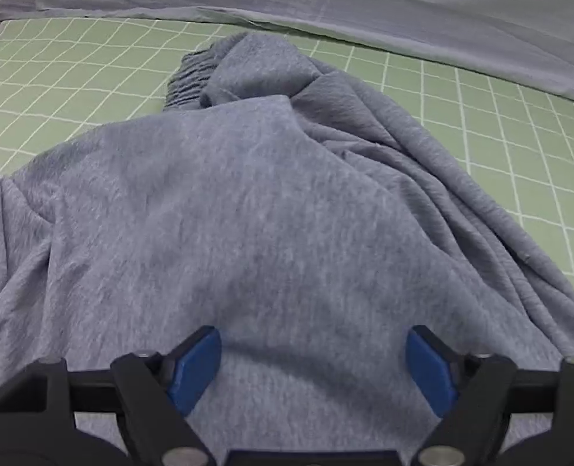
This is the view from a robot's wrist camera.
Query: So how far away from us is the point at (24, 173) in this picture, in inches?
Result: about 9.6 inches
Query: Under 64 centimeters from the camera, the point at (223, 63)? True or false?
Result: true
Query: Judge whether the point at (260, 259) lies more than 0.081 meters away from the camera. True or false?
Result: true
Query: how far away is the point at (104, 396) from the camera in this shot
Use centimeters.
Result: about 8.4 centimeters
